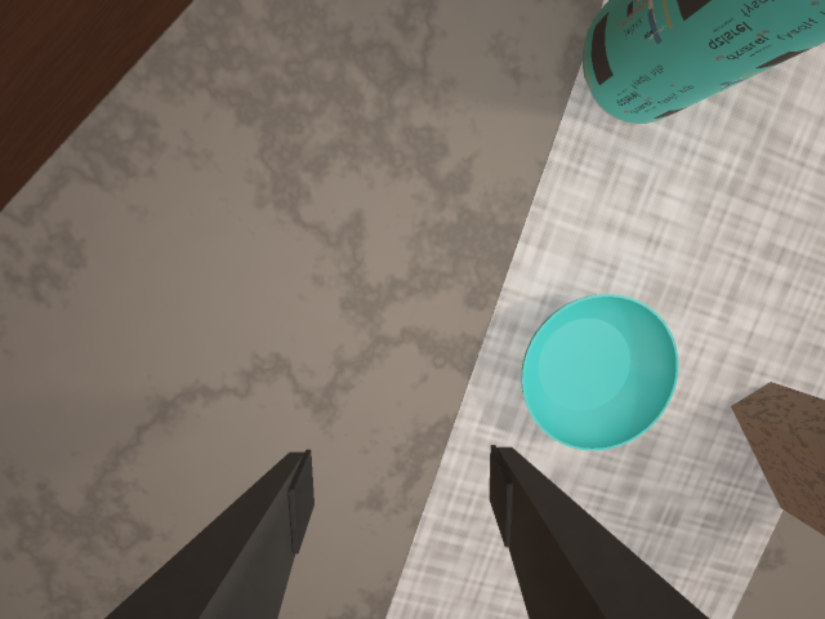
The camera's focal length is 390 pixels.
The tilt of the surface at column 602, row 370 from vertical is 90 deg.
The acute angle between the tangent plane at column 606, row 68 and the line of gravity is 0 deg.
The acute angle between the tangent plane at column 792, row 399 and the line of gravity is 0 deg.
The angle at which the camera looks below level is 81 deg.
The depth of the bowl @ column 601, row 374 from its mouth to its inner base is 0.02 m.
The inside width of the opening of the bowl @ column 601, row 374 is 0.08 m.
